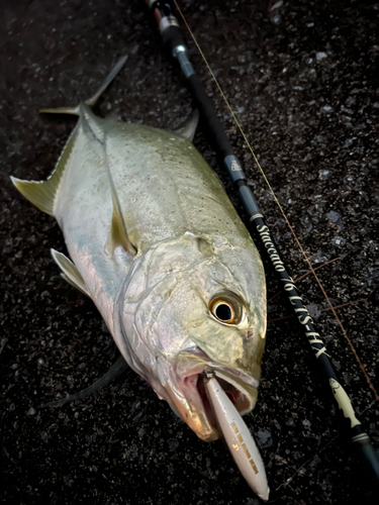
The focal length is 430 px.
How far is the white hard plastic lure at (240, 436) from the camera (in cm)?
26.6
